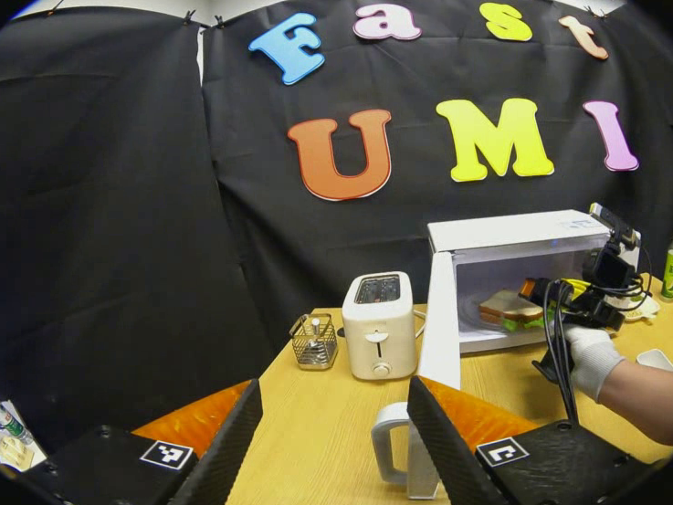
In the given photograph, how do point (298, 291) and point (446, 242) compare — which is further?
point (298, 291)

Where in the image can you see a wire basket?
(314, 341)

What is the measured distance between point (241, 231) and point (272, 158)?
0.839 feet

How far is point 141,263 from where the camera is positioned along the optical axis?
0.602 metres

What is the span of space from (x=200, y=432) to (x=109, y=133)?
79.7 centimetres

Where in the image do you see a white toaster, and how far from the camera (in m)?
(380, 326), 0.425 m

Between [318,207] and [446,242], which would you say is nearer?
[446,242]

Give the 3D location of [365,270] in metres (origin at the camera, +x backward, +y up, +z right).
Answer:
(-0.817, -0.058, 0.082)

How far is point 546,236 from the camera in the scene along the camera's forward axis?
1.289 feet

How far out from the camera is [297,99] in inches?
29.12

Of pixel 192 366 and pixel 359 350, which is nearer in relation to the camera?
pixel 359 350

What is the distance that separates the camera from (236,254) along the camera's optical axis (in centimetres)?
81.1

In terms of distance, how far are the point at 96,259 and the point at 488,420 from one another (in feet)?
2.499

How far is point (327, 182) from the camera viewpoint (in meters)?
0.782

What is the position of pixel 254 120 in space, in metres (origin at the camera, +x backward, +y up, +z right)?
(-0.757, 0.441, -0.242)

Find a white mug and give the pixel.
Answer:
(395,452)

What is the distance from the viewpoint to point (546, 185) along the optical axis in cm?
68.7

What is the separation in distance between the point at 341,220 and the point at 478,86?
635mm

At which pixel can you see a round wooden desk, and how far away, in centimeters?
(324, 466), 28.2 centimeters

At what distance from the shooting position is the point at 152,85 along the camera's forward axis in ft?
1.884

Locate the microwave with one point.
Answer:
[520, 278]

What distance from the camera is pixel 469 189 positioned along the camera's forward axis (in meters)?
0.747
